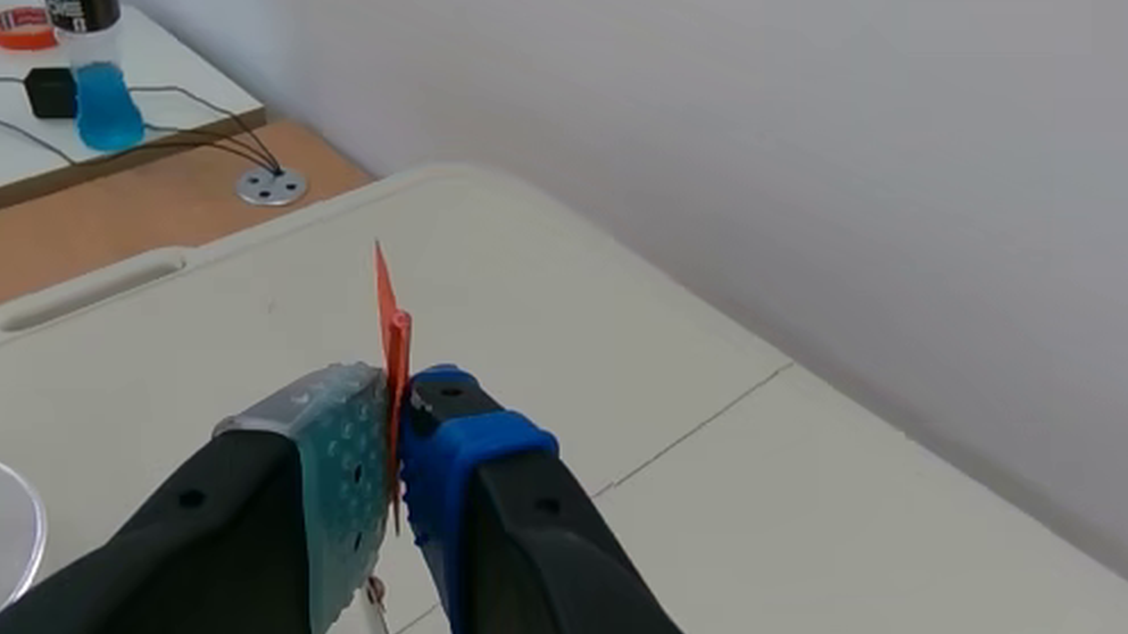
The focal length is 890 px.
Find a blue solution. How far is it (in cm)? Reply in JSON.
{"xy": [108, 114], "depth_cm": 96.3}
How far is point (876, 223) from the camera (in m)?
0.560
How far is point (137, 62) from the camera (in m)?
1.117
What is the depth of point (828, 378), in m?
0.639
